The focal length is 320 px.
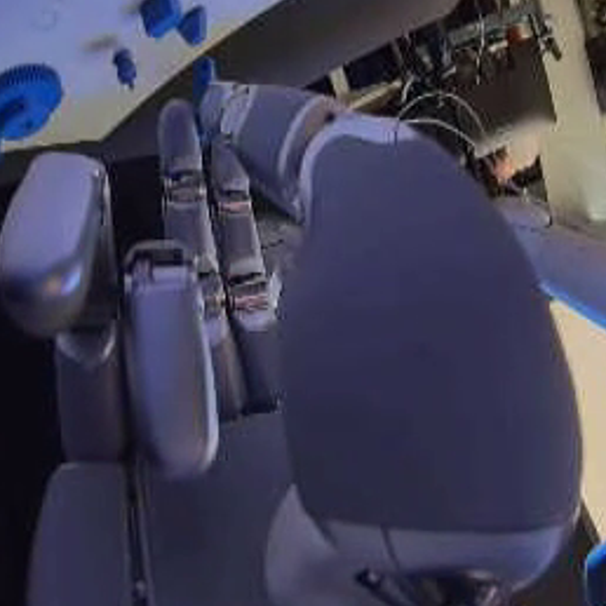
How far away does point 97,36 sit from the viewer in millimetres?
140

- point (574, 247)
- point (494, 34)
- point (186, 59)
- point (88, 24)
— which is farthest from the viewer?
point (494, 34)

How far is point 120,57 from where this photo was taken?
158 millimetres

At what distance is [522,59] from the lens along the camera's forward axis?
3.446 ft

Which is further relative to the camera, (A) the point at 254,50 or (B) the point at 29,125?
(A) the point at 254,50

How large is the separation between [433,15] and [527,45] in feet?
3.566

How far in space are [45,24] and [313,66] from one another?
1.479ft

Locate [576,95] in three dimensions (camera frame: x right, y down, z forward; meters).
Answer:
(2.530, -1.362, 1.958)

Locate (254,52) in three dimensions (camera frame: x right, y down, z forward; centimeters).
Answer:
(-5.6, -22.7, 31.0)

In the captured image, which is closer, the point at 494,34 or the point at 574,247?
the point at 574,247

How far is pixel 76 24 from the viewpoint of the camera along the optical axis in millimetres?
120

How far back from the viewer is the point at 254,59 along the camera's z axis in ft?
1.083

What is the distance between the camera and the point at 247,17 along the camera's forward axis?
22.0 centimetres

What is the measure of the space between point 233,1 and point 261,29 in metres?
0.089

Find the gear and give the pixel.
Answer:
(17,99)

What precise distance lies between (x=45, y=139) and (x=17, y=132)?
93 millimetres

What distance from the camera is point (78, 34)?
0.128 meters

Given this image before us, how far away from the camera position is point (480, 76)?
1.170 metres
